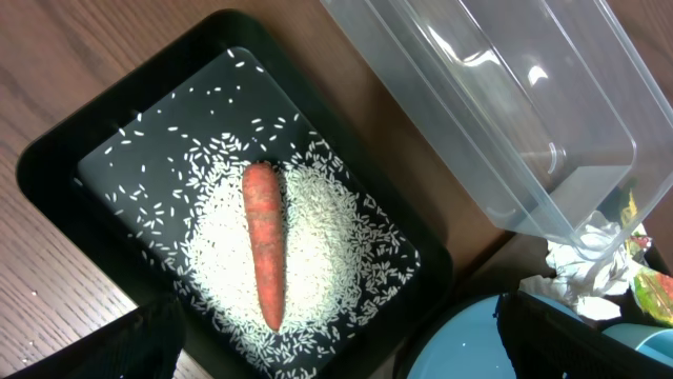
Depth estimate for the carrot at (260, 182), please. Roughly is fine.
10 inches.
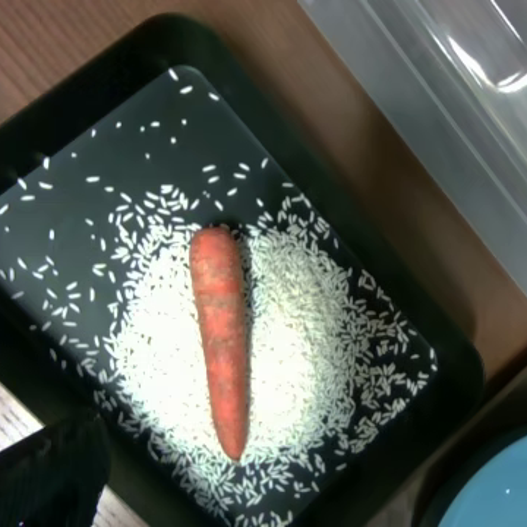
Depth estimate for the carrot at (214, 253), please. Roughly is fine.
10 inches.
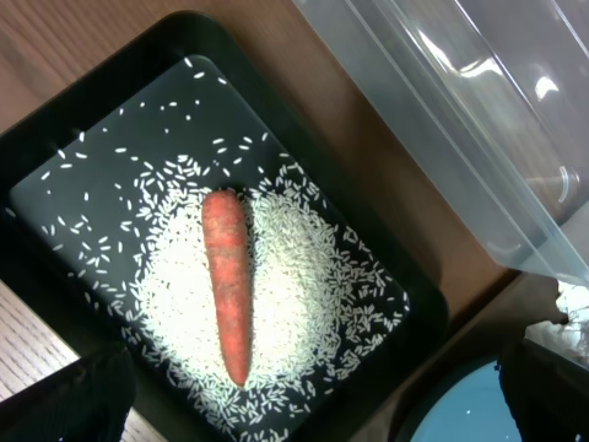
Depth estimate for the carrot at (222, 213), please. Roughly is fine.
10 inches.
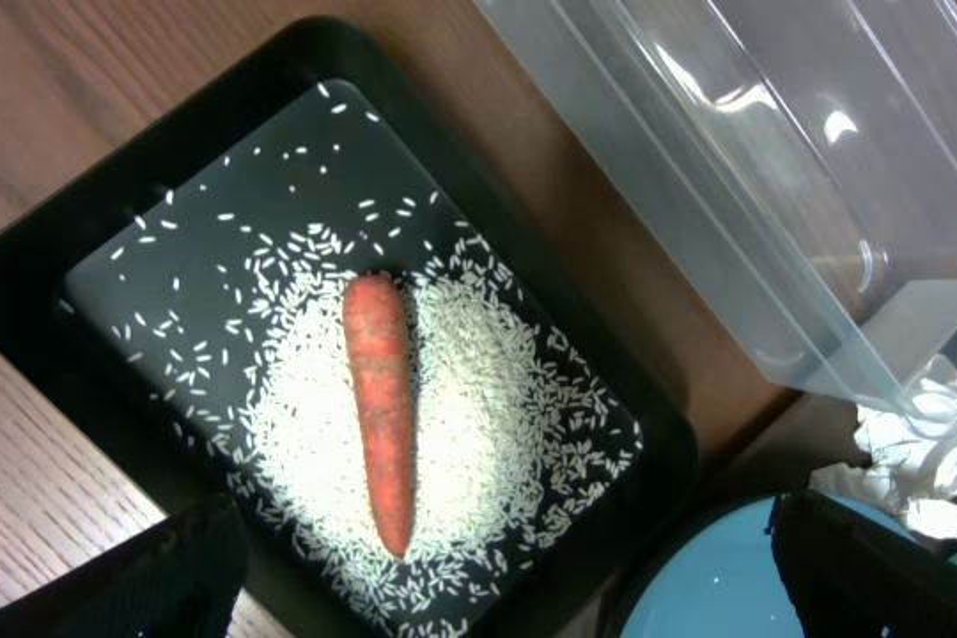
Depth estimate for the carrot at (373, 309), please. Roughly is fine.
10 inches.
